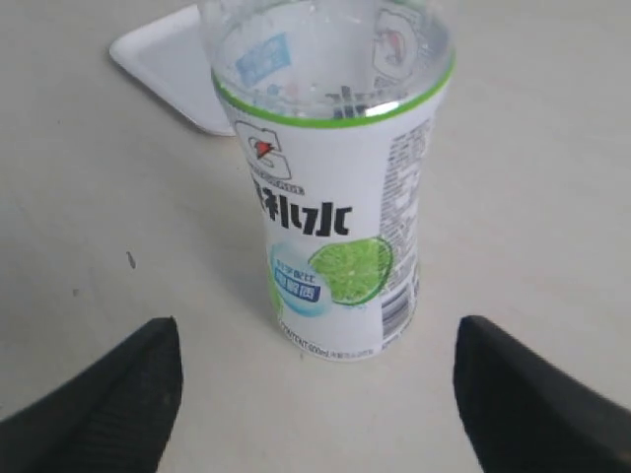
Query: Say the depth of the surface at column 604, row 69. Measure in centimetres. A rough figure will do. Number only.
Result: 35
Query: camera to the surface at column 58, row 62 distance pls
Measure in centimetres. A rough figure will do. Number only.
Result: 44
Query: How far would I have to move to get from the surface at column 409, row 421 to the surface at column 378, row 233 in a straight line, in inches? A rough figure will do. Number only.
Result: 4
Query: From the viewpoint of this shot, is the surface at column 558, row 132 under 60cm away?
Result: yes
